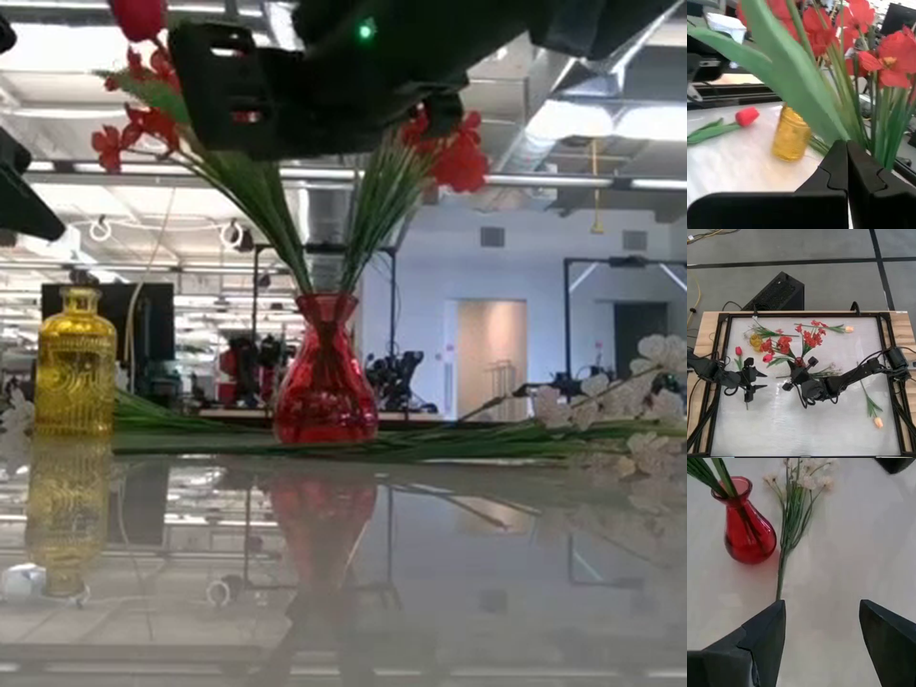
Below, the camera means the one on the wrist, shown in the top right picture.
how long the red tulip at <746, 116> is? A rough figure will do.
5 cm

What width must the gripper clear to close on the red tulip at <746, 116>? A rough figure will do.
3 cm

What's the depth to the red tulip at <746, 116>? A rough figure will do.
41 cm

